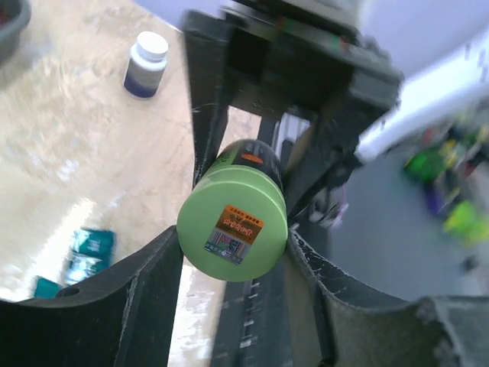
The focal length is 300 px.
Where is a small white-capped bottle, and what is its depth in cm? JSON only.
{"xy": [147, 66], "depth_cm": 39.9}
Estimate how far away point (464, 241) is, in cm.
71.5
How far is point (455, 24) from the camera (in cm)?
54.0
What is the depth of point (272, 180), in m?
0.146
